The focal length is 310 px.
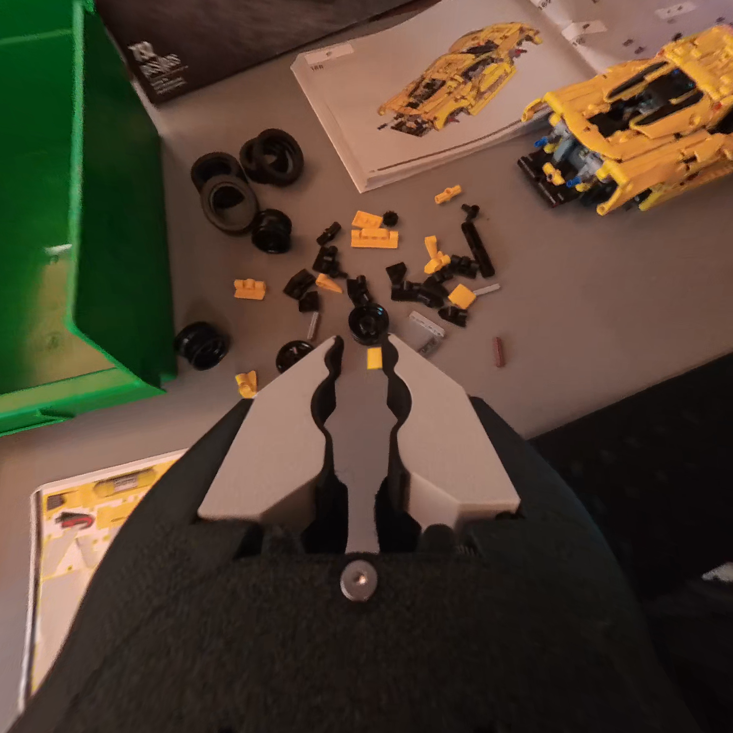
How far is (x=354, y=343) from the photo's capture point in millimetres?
243

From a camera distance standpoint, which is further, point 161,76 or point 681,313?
point 161,76

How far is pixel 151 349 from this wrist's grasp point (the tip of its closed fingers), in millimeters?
150

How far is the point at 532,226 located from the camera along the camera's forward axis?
0.894ft

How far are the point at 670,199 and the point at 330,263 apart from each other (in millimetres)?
312

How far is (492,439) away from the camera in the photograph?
8.1 centimetres

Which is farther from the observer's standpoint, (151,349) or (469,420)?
(151,349)

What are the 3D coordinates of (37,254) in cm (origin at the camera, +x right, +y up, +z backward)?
(-28.7, 9.8, -26.9)

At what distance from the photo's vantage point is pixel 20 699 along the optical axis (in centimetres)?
17.8

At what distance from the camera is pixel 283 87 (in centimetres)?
32.6

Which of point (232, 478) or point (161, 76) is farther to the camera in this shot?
point (161, 76)

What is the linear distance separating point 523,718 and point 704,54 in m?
0.416

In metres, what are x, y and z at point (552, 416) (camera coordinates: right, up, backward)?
(0.136, -0.037, -0.224)

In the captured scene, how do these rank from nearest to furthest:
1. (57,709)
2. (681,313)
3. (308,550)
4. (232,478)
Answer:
(57,709) < (232,478) < (308,550) < (681,313)

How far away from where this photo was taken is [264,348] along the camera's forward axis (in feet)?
0.796

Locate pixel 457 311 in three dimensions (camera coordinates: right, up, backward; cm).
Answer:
(7.2, 4.4, -24.3)

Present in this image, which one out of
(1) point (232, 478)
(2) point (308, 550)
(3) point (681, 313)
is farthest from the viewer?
(3) point (681, 313)

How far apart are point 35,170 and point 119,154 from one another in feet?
0.564

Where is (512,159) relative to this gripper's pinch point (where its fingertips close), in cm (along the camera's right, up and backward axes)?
(13.9, 18.4, -14.2)

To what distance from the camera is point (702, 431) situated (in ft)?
0.657

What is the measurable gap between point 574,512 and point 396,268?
8.82 inches

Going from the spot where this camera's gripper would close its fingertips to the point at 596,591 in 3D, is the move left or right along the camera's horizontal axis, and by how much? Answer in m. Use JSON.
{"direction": "right", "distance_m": 0.039}

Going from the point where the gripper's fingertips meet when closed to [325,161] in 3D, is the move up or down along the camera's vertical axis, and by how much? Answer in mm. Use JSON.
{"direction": "up", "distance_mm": 183}

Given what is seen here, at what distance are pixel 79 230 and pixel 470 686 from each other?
0.222 meters

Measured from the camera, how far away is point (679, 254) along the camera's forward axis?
0.859 ft

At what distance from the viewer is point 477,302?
0.826 feet

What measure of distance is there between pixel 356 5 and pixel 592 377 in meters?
0.451
